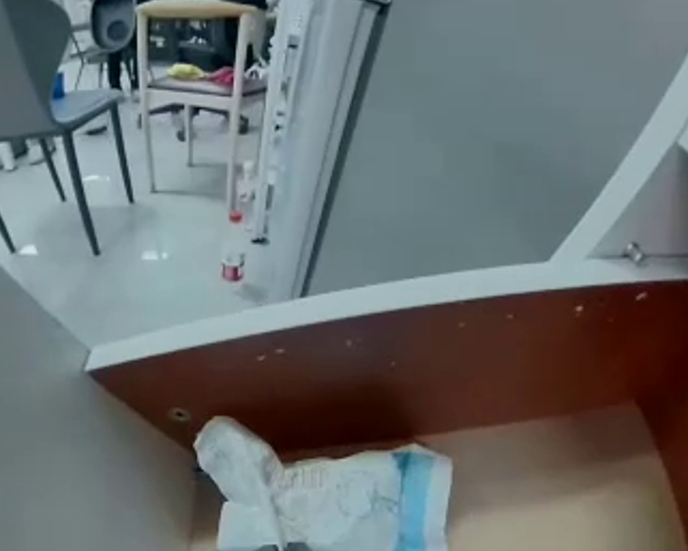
Which sits further from the lens, the surface at x=187, y=247 or the surface at x=350, y=138? Tell me briefly. The surface at x=187, y=247 is the more distant one.
Which sits further from the lens, the surface at x=97, y=181 or the surface at x=28, y=269? Tell me briefly. The surface at x=97, y=181 is the more distant one.
Which sits further from the lens, the surface at x=133, y=191 or the surface at x=106, y=236? Tell me briefly. The surface at x=133, y=191 is the more distant one.
How far is the surface at x=28, y=269 away from the surface at x=133, y=191? Tell me briefly. Around 23.7 in.
